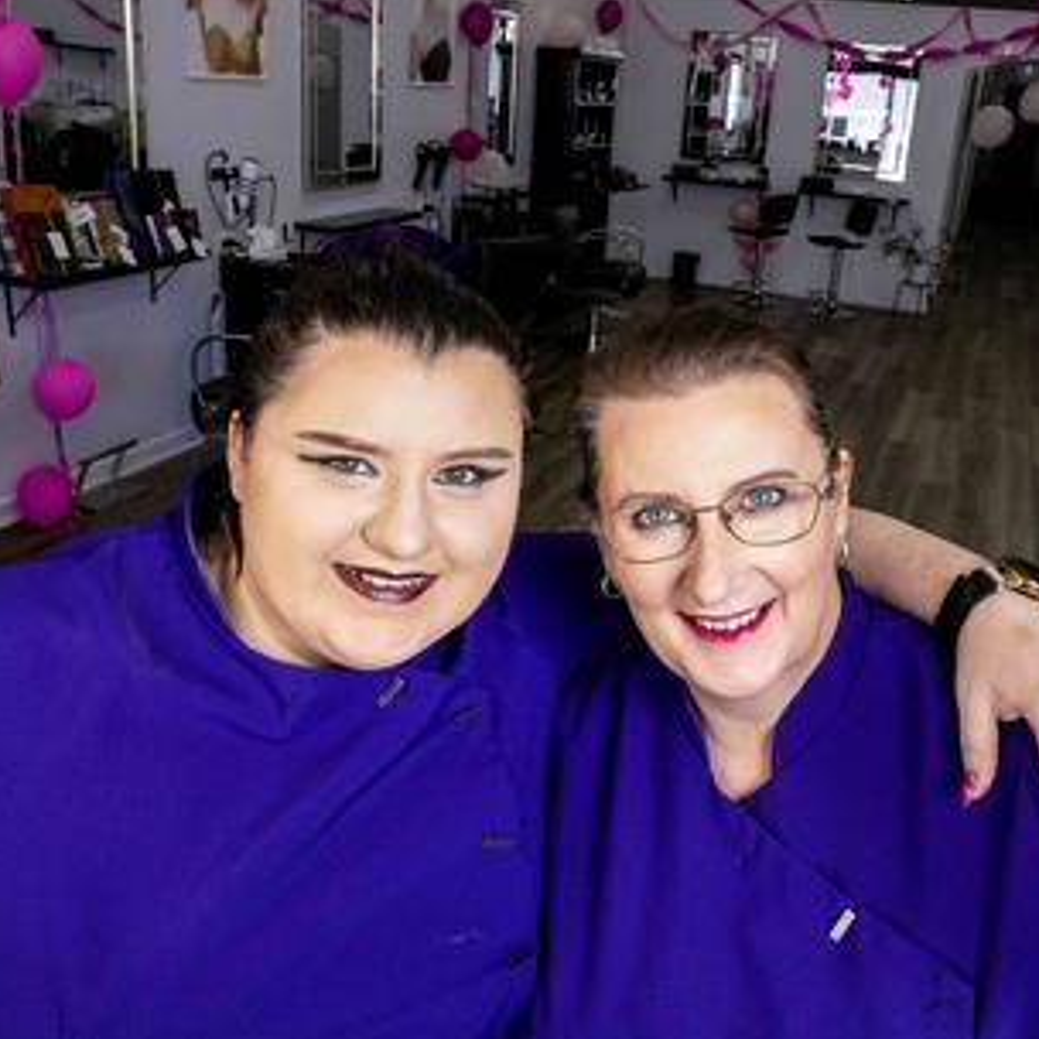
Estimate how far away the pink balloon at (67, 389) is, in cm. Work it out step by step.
Edge pixels: (63, 355), (63, 423)
True size ≈ 27.1 cm
Size in pixels = 423 - 355 = 68 px
Focal length ≈ 1180 px
Depth = focal length · true size / size in pixels = 1180 · 27.1 / 68 = 470.3 cm
